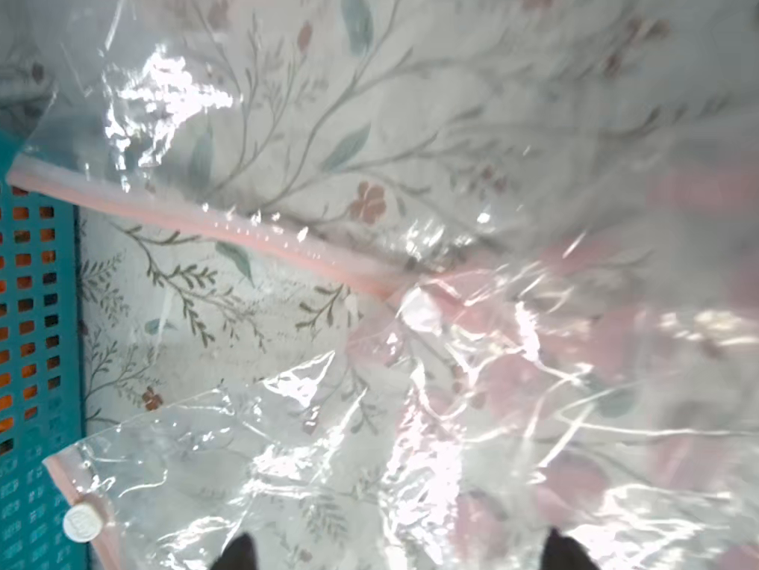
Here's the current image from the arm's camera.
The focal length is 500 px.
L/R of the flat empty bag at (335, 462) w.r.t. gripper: Left.
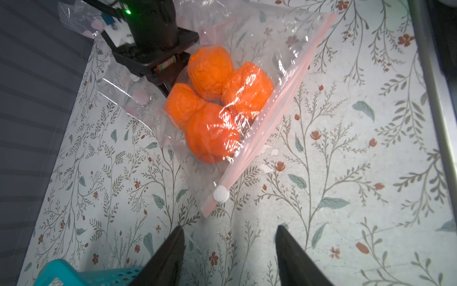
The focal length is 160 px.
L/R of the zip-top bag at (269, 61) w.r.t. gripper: Right.
